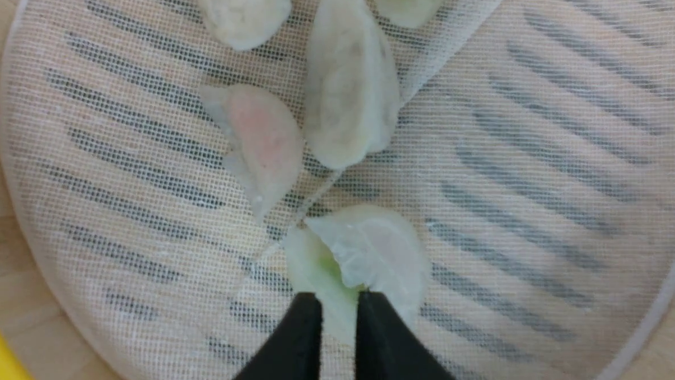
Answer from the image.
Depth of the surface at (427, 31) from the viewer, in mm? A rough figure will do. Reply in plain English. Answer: It's roughly 178 mm from the lens.
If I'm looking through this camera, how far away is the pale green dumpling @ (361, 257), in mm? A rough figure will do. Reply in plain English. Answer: 169 mm, roughly.
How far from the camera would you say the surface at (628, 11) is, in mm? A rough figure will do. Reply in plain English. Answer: It's about 190 mm away.
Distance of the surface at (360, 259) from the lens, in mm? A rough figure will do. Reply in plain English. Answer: Depth: 169 mm.
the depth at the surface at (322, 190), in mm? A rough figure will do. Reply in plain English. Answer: It's about 174 mm away.
